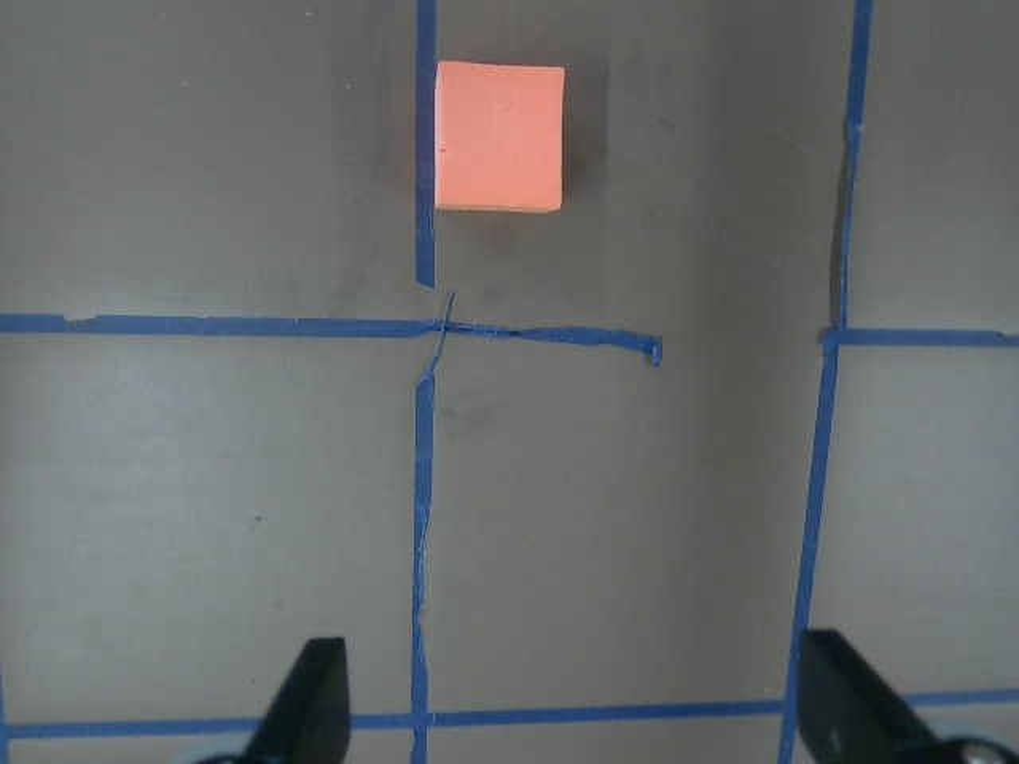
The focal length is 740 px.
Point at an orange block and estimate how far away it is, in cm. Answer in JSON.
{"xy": [497, 112], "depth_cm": 33.4}
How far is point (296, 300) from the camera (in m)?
0.399
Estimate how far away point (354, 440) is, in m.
0.417
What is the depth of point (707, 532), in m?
0.449
